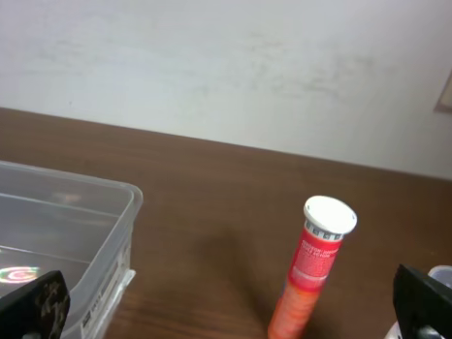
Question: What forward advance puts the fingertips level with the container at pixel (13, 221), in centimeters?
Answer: Roughly 17.8 centimeters.

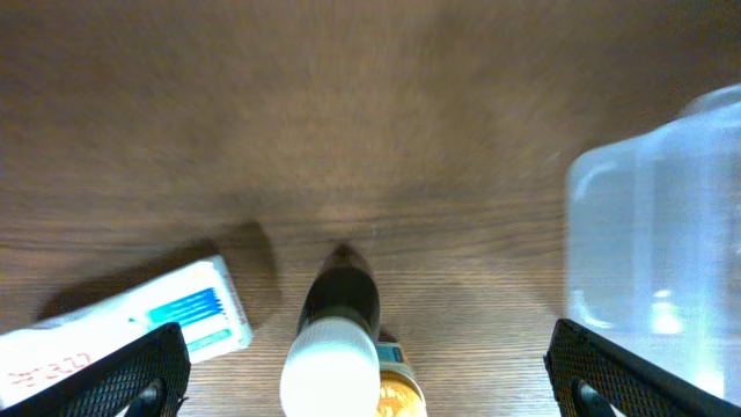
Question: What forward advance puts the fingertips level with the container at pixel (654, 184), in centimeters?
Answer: Roughly 14.0 centimeters.

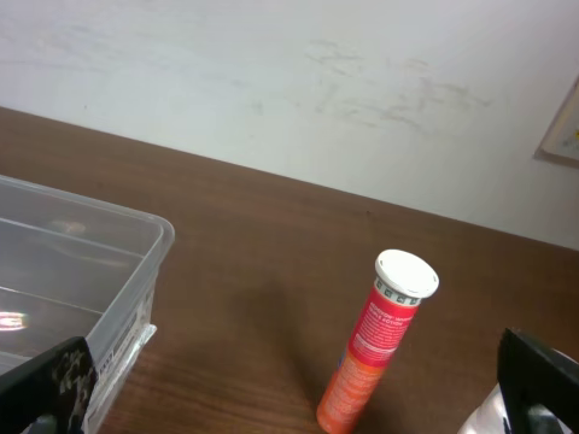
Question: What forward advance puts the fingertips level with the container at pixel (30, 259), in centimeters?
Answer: Roughly 17.7 centimeters.

